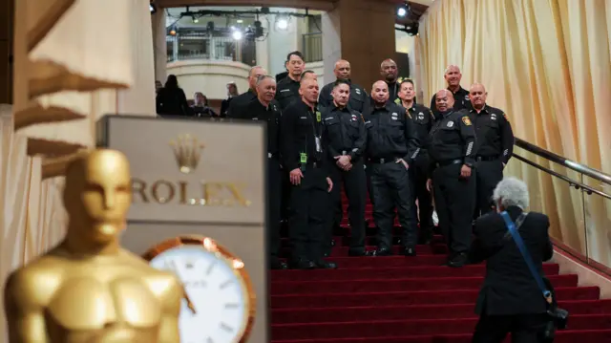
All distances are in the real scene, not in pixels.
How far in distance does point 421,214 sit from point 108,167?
6651 millimetres

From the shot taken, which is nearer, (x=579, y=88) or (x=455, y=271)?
(x=455, y=271)

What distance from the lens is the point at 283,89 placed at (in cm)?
809

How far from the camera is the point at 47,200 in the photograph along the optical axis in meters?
2.25

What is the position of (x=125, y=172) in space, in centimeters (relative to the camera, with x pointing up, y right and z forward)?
(0, -31, 143)

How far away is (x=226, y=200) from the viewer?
1681 mm

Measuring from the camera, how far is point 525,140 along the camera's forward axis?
902 centimetres

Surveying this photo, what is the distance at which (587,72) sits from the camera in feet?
26.8

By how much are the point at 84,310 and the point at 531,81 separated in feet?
27.5

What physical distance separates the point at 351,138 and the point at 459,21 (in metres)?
4.88

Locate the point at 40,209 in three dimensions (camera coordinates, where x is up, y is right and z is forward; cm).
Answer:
(-10, -71, 222)

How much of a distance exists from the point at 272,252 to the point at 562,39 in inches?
163

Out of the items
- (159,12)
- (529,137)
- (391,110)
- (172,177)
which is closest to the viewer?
(172,177)

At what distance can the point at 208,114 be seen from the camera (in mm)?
11055

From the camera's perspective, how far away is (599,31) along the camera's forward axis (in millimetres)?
7992

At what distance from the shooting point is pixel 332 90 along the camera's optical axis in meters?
7.43

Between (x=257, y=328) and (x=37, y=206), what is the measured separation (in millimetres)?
803

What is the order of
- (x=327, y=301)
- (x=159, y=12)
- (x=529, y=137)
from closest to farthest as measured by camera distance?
(x=327, y=301), (x=529, y=137), (x=159, y=12)

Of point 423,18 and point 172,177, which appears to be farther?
point 423,18

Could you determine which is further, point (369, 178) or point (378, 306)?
point (369, 178)

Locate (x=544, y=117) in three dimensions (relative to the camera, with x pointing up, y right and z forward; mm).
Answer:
(579, 2546, 8844)

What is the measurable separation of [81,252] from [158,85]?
9.85 m

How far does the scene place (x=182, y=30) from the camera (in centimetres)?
2000
